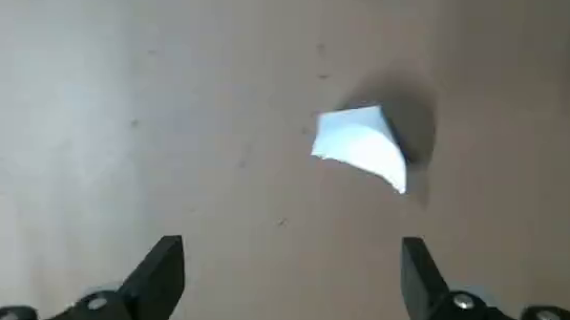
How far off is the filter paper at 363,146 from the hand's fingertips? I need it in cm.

13.1 cm in a straight line.

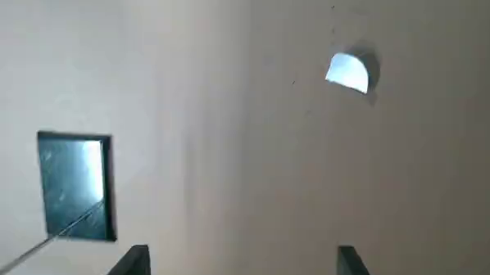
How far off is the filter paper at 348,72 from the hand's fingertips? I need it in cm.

40.9 cm in a straight line.

